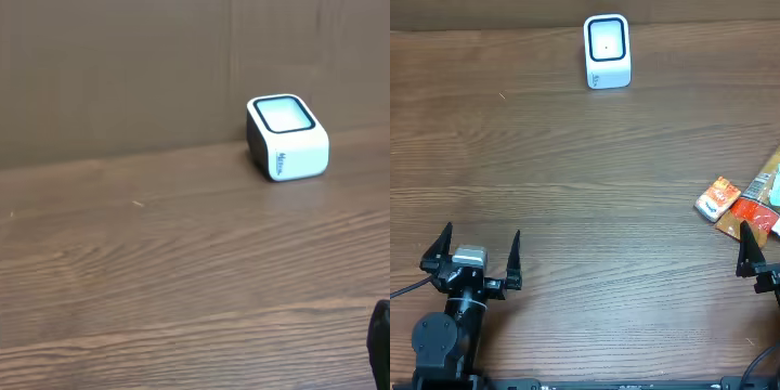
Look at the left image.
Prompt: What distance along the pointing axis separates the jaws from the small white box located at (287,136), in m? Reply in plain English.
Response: Depth-wise, along the approach, the small white box located at (287,136) lies in front of the fingers by 0.396 meters.

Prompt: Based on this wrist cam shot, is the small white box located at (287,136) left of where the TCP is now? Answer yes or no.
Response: no

